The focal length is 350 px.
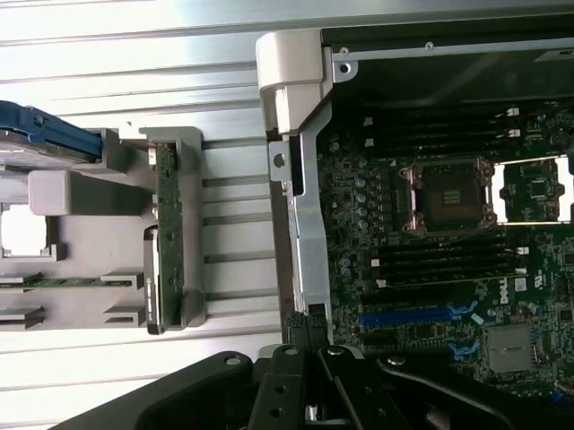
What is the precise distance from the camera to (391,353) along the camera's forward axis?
35.8 cm

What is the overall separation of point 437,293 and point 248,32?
1.085ft

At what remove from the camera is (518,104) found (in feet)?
1.125

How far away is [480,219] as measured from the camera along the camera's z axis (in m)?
0.353

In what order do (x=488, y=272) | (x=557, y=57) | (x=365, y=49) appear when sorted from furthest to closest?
(x=488, y=272)
(x=557, y=57)
(x=365, y=49)

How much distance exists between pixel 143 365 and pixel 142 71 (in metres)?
0.311

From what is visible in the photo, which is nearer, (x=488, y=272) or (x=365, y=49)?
(x=365, y=49)

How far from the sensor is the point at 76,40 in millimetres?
366

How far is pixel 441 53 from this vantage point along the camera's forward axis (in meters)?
0.204

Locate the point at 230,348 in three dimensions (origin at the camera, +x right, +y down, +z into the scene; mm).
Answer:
(-58, 137, 372)

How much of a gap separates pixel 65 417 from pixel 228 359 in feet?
1.280

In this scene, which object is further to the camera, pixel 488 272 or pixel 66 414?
pixel 66 414

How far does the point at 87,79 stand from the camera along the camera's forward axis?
367 mm

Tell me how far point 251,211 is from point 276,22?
7.83 inches

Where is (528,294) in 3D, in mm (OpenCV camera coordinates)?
(250, 77, 359)

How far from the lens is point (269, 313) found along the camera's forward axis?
0.371 meters

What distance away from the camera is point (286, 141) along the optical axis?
0.217 meters

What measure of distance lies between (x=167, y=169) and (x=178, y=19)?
0.583 ft

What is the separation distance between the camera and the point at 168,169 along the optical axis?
30.6 centimetres

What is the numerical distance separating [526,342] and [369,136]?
0.263 meters

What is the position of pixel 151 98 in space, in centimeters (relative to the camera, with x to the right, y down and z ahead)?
(-14.1, -12.7, 36.7)

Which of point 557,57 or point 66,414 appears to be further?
point 66,414

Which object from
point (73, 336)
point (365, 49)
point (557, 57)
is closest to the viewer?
point (365, 49)
